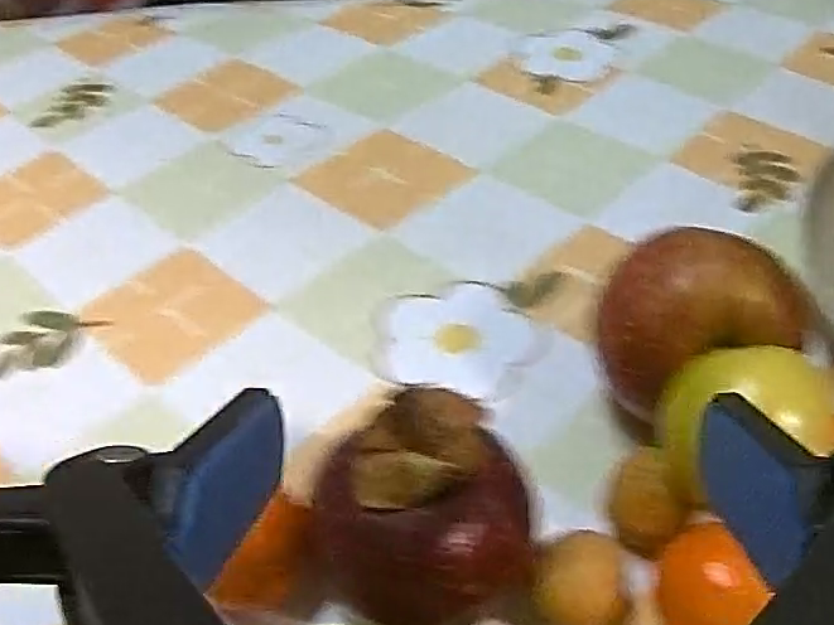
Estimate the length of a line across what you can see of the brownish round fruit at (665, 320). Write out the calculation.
Real span: about 6.0 cm
Opposite edges: (598, 352), (782, 265)
Span in the image = sqrt((782 - 598)^2 + (352 - 265)^2) = 204 px
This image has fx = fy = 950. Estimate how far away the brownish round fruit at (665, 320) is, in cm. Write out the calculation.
Distance from the camera = focal length * real span / span in the image = 950 * 6.0 / 204 = 27.9 cm
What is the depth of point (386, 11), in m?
0.52
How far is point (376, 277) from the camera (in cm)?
34.6
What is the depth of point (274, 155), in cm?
41.0
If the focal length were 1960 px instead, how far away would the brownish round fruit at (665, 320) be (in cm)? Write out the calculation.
Distance from the camera = focal length * real span / span in the image = 1960 * 6.0 / 204 = 57.6 cm
